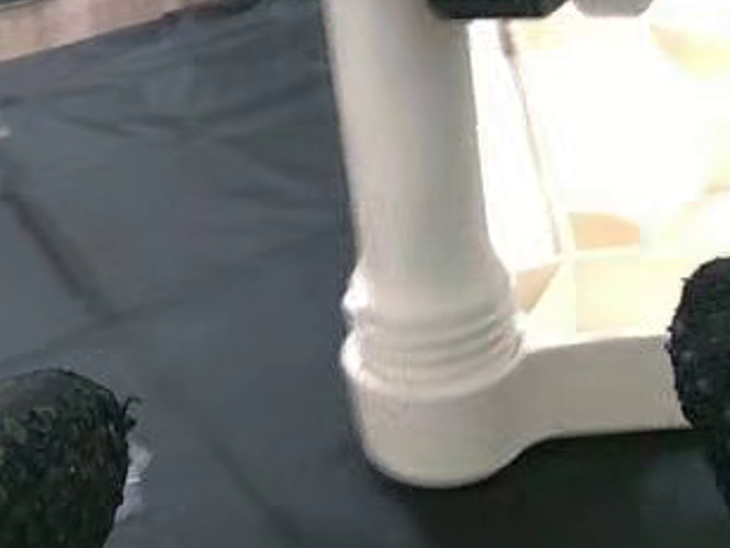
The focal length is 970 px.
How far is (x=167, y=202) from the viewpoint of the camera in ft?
1.66

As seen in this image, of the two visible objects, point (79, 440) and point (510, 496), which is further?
point (510, 496)

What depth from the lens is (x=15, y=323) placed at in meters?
0.42

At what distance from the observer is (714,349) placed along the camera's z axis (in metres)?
0.09

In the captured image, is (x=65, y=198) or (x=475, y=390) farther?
(x=65, y=198)

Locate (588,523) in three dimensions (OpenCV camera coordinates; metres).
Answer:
(0.064, 0.070, 0.274)

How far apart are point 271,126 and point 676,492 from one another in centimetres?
36.8

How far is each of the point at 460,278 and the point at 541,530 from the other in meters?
0.07

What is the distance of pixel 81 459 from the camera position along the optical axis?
87 millimetres

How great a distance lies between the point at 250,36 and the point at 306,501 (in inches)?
21.05

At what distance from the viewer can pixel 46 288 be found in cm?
44.2

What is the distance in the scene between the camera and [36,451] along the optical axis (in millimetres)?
79

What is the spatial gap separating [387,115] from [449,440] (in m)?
0.10

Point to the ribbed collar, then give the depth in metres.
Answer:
[423,371], 0.279 metres

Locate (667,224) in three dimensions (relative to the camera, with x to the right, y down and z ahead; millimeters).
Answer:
(124, -20, 402)

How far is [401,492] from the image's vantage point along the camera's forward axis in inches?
11.60

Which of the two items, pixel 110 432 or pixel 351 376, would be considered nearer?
pixel 110 432

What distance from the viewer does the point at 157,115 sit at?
0.63m
